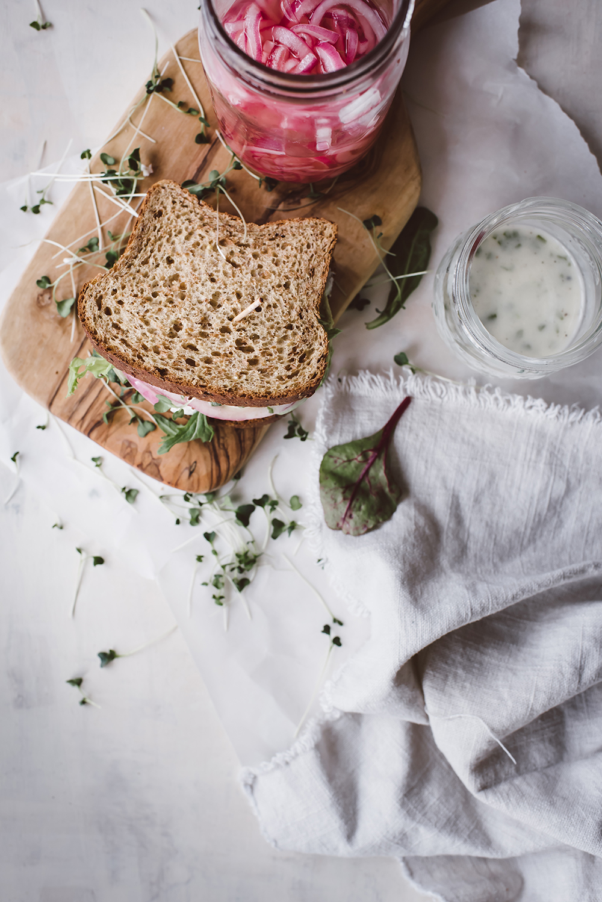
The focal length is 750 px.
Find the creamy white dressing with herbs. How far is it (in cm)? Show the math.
Location: (526, 291)
Endpoints: (499, 229), (554, 353)
Apparent size = √((554 - 499)² + (353 - 229)²) = 136 px
Physical size ≈ 6.3 cm
Distance from the camera = focal length · physical size / apparent size = 750 · 6.3 / 136 = 34.7 cm
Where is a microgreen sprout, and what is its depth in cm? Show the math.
Location: (322, 674)
Endpoints: (295, 738), (339, 621)
Apparent size = √((339 - 295)² + (738 - 621)²) = 125 px
Physical size ≈ 6.5 cm
Distance from the camera = focal length · physical size / apparent size = 750 · 6.5 / 125 = 39.0 cm
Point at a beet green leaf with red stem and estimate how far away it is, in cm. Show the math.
Location: (360, 482)
Endpoints: (344, 530), (408, 397)
Apparent size = √((408 - 344)² + (530 - 397)²) = 148 px
Physical size ≈ 7.2 cm
Distance from the camera = focal length · physical size / apparent size = 750 · 7.2 / 148 = 36.5 cm
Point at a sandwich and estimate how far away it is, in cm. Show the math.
Location: (214, 309)
Endpoints: (78, 298), (331, 320)
Apparent size = √((331 - 78)² + (320 - 298)²) = 254 px
Physical size ≈ 11.5 cm
Distance from the camera = focal length · physical size / apparent size = 750 · 11.5 / 254 = 34.0 cm
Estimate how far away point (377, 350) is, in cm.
37.8
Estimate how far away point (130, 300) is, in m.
0.34
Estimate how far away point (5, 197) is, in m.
0.37
